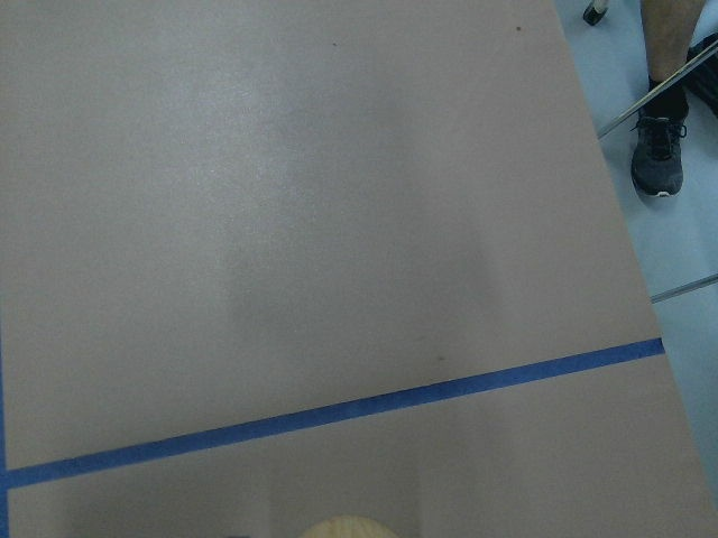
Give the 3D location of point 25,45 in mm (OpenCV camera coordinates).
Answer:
(-227, -151, 350)

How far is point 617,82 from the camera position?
1349 mm

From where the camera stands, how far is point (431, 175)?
346mm

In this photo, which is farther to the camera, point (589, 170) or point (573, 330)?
point (589, 170)

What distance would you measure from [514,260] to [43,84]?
332 millimetres

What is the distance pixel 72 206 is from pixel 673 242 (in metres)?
1.316

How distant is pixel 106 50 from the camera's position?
0.352 m

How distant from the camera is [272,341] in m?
0.315

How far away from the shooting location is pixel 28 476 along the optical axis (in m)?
0.291

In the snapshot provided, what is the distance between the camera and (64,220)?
12.76 inches

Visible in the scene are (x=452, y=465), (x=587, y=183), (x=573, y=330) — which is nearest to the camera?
(x=452, y=465)

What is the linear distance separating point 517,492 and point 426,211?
0.590 feet

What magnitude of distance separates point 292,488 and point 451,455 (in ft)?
0.311

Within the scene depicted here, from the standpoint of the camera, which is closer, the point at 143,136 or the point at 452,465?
the point at 452,465

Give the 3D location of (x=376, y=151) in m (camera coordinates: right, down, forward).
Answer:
(0.011, -0.077, 0.347)

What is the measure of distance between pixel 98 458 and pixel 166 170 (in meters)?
0.178

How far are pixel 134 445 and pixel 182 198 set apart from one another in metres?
0.151

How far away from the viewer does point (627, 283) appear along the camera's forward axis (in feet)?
1.106

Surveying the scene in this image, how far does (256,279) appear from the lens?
32.3cm

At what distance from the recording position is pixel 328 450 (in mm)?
303

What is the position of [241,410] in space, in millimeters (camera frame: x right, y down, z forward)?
(-70, 85, 305)

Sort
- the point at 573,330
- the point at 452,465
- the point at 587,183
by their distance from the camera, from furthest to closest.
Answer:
the point at 587,183
the point at 573,330
the point at 452,465

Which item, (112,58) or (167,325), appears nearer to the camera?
(167,325)
